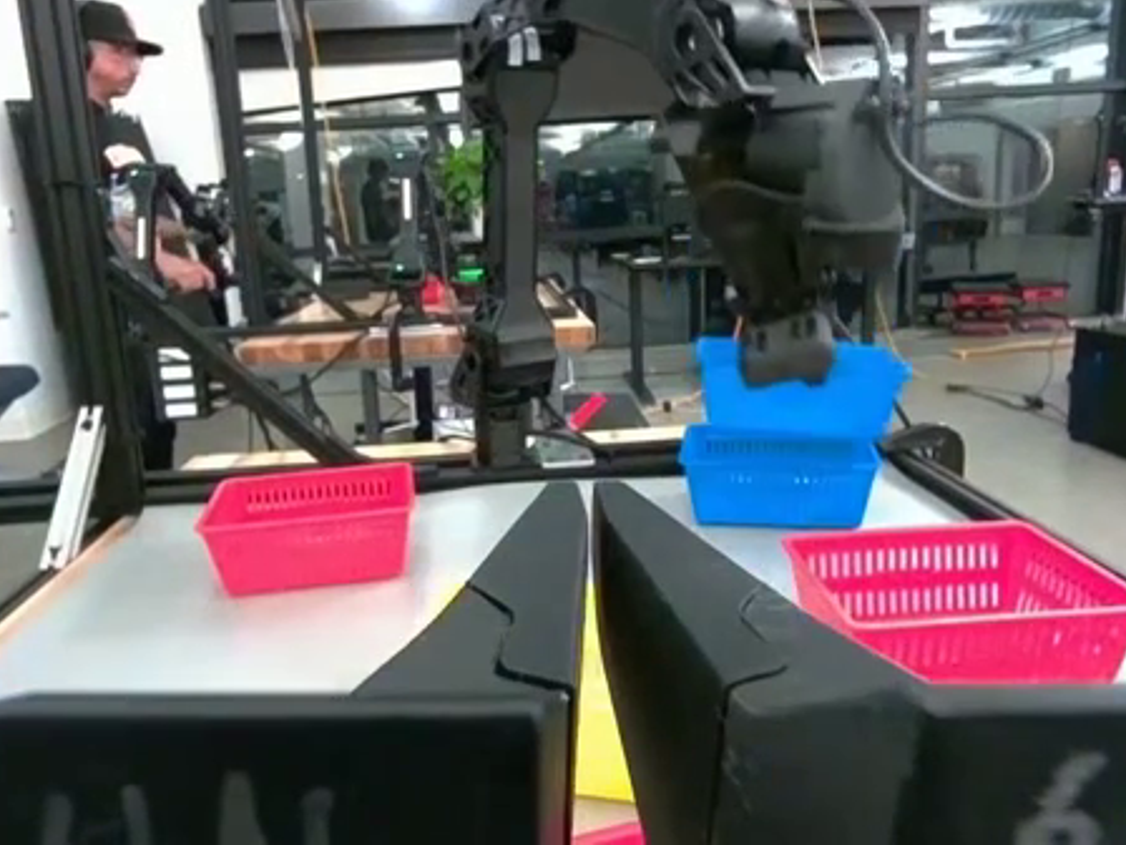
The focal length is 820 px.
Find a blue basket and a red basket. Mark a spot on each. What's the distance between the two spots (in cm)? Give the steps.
Blue basket: pixel (767, 481), depth ≈ 61.3 cm
Red basket: pixel (305, 529), depth ≈ 56.6 cm
Offset in the image plane ≈ 33.5 cm
Depth offset = 61.3 − 56.6 = 4.7 cm
Total distance = √(offset in the image plane² + depth offset²) = √(33.5² + 4.7²) = 33.8 cm
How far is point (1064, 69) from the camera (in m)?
3.993
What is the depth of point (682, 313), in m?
4.290
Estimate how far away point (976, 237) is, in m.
4.222
